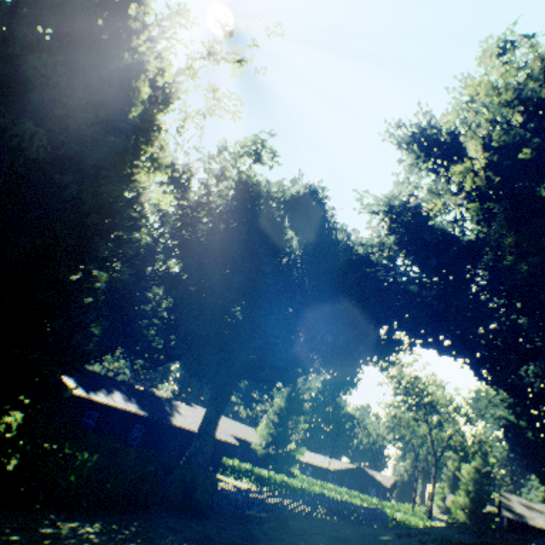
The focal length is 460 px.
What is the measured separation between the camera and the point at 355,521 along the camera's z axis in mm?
29186

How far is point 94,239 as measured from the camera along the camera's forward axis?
2335 cm

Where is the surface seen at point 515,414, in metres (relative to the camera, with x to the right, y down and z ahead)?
(20.90, 12.16, 37.33)

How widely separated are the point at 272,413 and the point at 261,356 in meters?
38.6

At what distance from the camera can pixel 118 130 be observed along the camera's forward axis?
1620cm

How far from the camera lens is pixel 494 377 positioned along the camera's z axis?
25.8 metres

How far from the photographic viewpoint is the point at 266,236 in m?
37.5

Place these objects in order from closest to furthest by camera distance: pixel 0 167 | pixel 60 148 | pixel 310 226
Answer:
pixel 0 167 → pixel 60 148 → pixel 310 226

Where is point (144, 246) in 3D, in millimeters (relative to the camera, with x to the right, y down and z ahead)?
(-10082, -2066, 37537)

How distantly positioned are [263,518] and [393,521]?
1859cm

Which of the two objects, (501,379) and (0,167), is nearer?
(0,167)

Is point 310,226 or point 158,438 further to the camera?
point 158,438

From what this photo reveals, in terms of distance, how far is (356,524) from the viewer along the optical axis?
27.4 metres

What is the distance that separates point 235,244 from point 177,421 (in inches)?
756

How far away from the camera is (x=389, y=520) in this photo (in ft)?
125

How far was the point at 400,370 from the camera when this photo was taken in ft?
211

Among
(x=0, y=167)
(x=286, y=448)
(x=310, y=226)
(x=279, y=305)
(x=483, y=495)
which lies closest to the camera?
(x=0, y=167)

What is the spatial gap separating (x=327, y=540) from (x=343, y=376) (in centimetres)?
2198

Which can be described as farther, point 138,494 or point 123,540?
point 138,494

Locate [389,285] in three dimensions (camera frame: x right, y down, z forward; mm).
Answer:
(8775, 944, 33182)

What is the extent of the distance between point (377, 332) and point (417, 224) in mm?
10499

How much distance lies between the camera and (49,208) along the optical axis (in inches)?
839

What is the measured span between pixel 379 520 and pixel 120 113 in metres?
32.5
